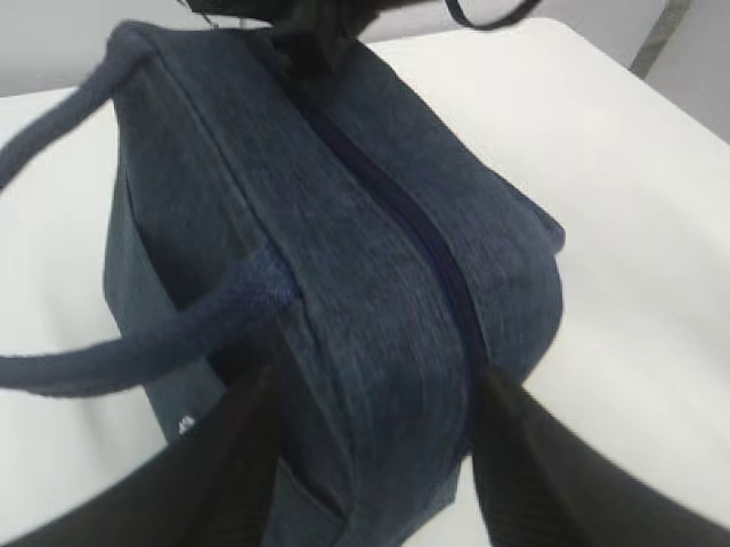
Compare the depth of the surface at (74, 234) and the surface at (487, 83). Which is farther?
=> the surface at (487, 83)
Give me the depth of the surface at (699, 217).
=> approximately 0.535 meters
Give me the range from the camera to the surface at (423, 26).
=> approximately 0.672 meters
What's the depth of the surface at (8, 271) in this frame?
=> approximately 0.365 meters
